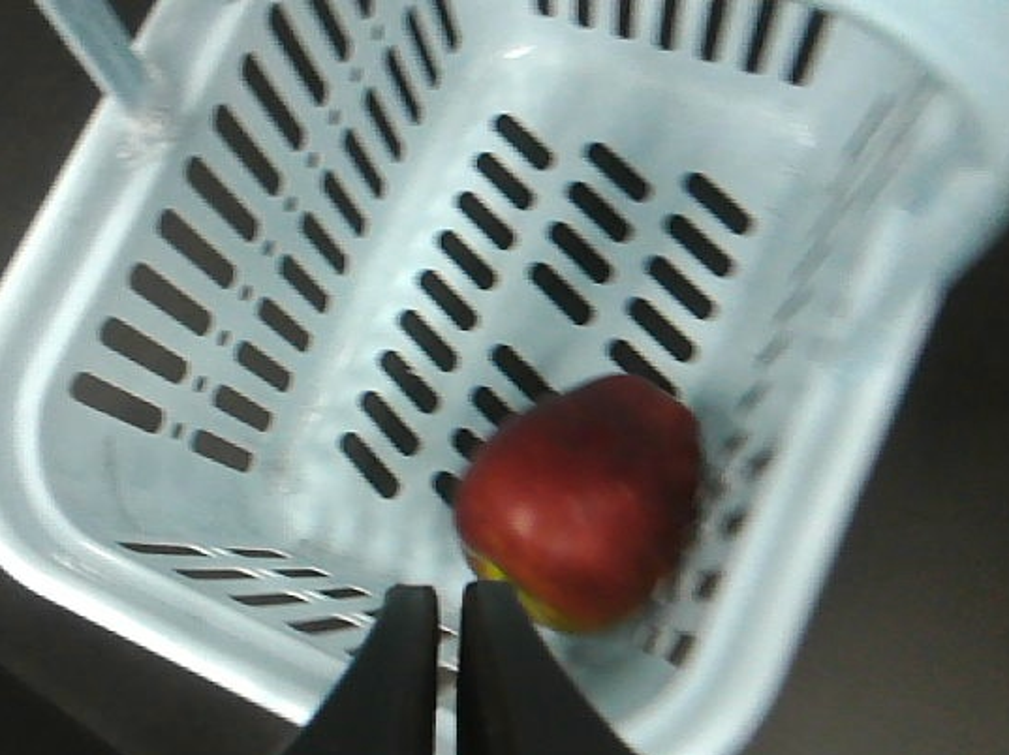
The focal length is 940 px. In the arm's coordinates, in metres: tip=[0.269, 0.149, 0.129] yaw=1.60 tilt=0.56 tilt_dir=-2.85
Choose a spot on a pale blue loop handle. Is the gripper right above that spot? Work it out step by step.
Pale blue loop handle: pixel (91, 29)
Going straight down, the gripper lands at: (544, 610)
Offset right in the image ≈ -0.084 m
Offset up in the image ≈ 0.123 m
Image right, in the arm's axes = (cos(yaw), sin(yaw)) = (cos(1.60), sin(1.60)) = (-0.029, 1.000)
Image up, in the arm's axes = (-sin(yaw), cos(yaw)) = (-1.000, -0.029)
Move = offset right × image right + offset up × image up = -0.084 × (-0.029, 1.000) + 0.123 × (-1.000, -0.029) = (-0.121, -0.088) m
Target = tip + move = (0.269, 0.149) + (-0.121, -0.088) = (0.148, 0.061) m
Length of the move = √((-0.121)² + (-0.088)²) = 0.150 m
Lined up (within 0.02 m)? 0.150 ≥ 0.02, so no
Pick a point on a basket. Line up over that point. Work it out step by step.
Basket: pixel (337, 230)
Going straight down, the gripper lands at: (544, 610)
Offset right in the image ≈ -0.072 m
Offset up in the image ≈ 0.134 m
Image right, in the arm's axes = (cos(yaw), sin(yaw)) = (cos(1.60), sin(1.60)) = (-0.029, 1.000)
Image up, in the arm's axes = (-sin(yaw), cos(yaw)) = (-1.000, -0.029)
Move = offset right × image right + offset up × image up = -0.072 × (-0.029, 1.000) + 0.134 × (-1.000, -0.029) = (-0.132, -0.076) m
Target = tip + move = (0.269, 0.149) + (-0.132, -0.076) = (0.137, 0.073) m
Length of the move = √((-0.132)² + (-0.076)²) = 0.152 m
Already lined up (within 0.02 m)? 0.152 ≥ 0.02, so no
